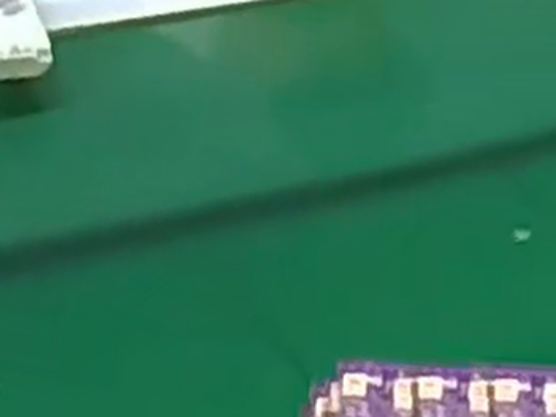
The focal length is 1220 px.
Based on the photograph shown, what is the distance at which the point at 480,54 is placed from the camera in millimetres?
1085

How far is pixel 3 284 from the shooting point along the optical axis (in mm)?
572

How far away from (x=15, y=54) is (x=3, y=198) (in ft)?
0.42

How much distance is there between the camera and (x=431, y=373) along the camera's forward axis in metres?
0.47

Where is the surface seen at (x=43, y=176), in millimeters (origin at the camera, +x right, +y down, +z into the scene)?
(-154, -21, 806)

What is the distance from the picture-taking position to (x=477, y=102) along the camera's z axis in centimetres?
111.6

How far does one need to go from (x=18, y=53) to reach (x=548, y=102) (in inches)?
22.32

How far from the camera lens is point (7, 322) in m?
0.56

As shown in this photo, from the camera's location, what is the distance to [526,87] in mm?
1104

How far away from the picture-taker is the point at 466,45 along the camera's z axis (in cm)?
107.6

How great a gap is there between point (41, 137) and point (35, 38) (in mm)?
95

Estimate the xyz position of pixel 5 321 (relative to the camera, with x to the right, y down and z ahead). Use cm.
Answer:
(-12.5, 5.1, 56.3)

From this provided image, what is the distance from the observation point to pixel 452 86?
1102 mm

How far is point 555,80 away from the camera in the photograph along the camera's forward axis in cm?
109.7

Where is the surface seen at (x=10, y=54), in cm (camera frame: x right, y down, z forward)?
(-15.2, -8.8, 69.7)
